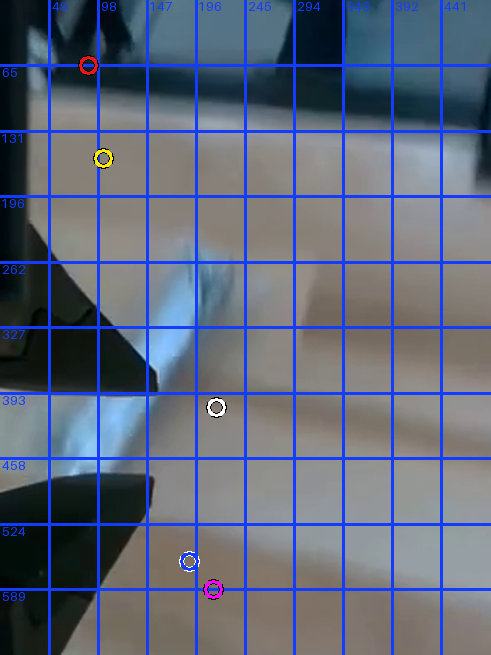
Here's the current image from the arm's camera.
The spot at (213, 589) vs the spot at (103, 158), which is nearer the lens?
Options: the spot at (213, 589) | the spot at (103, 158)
the spot at (213, 589)
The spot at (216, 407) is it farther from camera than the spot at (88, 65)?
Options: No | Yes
No
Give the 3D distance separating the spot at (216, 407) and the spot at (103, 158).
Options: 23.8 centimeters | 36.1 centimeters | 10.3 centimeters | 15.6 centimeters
10.3 centimeters
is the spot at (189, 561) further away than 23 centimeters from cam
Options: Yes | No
No
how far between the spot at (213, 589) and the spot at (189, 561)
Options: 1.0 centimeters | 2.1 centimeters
1.0 centimeters
